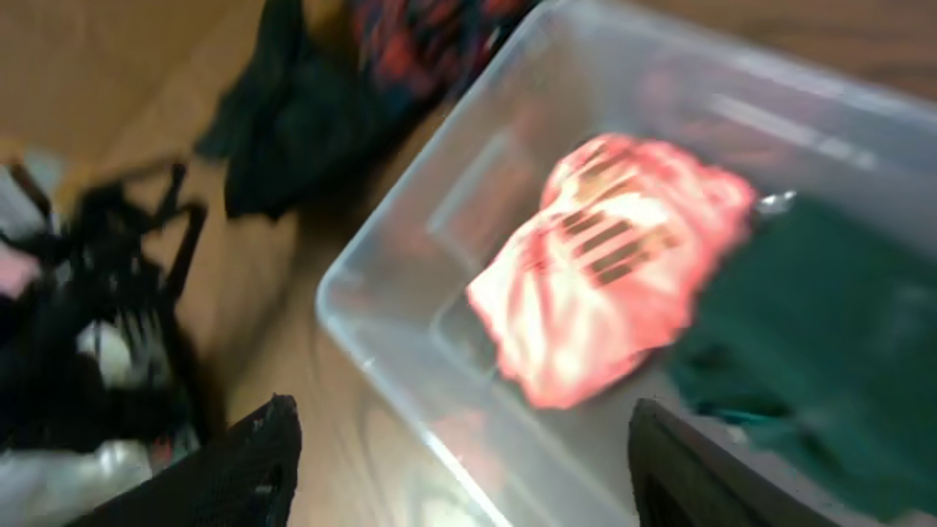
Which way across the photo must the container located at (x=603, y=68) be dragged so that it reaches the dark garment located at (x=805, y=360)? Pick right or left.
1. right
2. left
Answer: 1.
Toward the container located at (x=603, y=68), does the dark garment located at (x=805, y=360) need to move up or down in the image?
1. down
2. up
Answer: 2.
